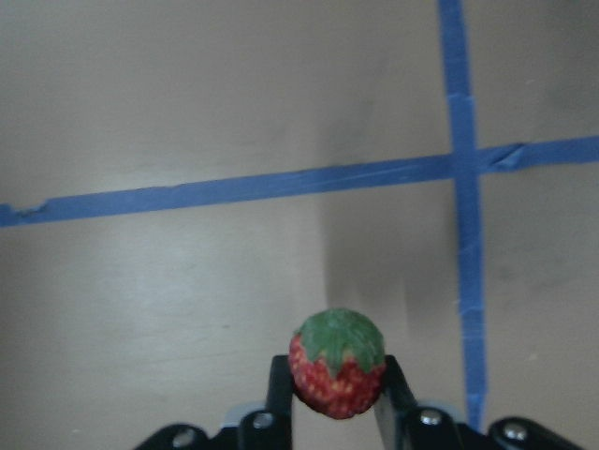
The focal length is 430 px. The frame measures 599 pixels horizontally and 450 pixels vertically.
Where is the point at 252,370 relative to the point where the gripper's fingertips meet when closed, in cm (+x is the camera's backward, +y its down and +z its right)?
(-3.2, 0.6, -3.4)

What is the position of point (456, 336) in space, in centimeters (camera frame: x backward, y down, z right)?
(-18.5, 4.6, 6.6)

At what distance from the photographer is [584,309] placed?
180 millimetres

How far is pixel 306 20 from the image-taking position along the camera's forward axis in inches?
6.44

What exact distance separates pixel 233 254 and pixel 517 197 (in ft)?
0.384

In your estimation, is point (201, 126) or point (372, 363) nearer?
point (372, 363)

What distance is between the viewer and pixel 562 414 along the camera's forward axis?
0.619 feet

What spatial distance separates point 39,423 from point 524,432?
0.683 feet

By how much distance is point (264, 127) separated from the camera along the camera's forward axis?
172 mm

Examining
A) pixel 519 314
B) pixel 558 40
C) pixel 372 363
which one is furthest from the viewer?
pixel 519 314

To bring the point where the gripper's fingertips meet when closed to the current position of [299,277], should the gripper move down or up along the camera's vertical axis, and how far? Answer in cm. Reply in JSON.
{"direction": "up", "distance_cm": 3.6}

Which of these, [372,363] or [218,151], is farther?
[218,151]

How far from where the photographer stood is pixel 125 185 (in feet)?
0.590

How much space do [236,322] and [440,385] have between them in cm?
9.3

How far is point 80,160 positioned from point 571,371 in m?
0.225

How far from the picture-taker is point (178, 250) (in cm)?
18.4

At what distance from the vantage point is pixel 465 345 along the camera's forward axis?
0.185 meters

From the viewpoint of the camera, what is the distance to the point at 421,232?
17.7cm

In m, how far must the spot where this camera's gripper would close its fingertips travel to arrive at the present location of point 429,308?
0.053

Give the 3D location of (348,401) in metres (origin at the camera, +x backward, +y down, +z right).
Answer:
(-0.131, 0.053, 0.014)

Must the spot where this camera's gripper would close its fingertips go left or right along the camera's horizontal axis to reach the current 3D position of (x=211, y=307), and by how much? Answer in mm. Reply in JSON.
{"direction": "left", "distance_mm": 51}

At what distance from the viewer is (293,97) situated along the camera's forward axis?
16.9 cm

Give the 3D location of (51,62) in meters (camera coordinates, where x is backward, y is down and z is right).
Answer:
(-0.172, -0.065, -0.099)

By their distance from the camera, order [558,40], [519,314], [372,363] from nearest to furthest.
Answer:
[372,363]
[558,40]
[519,314]

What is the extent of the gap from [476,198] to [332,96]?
0.230ft

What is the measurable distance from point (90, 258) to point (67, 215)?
0.020m
